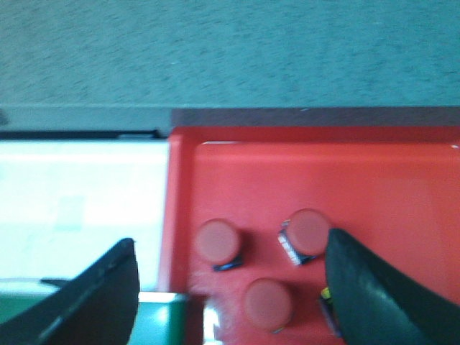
**quick one: does the red button at x=218, y=241 move right or left to get to the red tray at x=384, y=182?**
right

**Would the fingertips stop short of being level with the red tray at x=384, y=182 if the gripper moved 40 centimetres the way it points? Reply YES or NO.**
NO

**In the image, should the red button at x=218, y=241 move up or down to reach the red tray at x=384, y=182?**
up

